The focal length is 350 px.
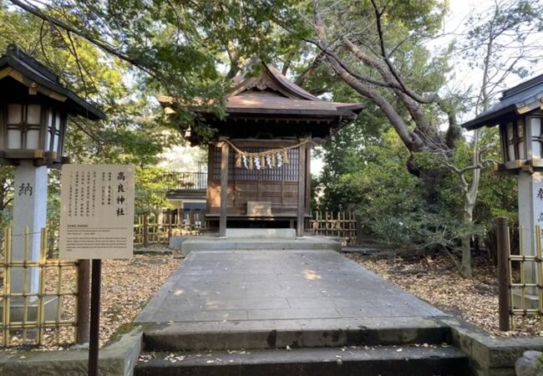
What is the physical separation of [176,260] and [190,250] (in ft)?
1.45

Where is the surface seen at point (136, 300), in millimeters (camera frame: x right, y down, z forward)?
(-2099, 1748, 5383)

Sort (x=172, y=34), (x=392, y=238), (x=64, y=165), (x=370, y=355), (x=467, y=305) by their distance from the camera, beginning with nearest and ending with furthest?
1. (x=64, y=165)
2. (x=370, y=355)
3. (x=467, y=305)
4. (x=172, y=34)
5. (x=392, y=238)

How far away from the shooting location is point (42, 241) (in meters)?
3.21

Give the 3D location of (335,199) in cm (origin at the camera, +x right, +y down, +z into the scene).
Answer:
(315, 56, 1705)

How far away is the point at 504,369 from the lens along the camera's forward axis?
3.23 m

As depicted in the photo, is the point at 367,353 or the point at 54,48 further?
the point at 54,48

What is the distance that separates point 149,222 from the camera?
39.2ft

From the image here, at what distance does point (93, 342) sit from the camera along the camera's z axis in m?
2.69

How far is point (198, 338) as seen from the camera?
3.68m

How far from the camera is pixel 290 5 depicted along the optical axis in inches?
217

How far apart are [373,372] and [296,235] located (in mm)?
7268

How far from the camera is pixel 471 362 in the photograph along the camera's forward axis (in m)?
3.46

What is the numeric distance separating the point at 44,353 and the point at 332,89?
58.5 feet

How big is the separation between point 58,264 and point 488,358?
163 inches

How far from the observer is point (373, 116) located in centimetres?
1791

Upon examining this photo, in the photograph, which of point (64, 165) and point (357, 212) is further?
point (357, 212)

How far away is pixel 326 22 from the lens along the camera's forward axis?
10.4 metres

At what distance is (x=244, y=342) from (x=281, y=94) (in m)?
9.08

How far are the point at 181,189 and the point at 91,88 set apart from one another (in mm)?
21661

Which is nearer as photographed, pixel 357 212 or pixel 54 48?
pixel 54 48

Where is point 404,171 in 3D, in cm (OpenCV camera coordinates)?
(377, -46, 979)

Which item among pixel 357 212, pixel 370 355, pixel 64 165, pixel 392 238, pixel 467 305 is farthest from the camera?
pixel 357 212
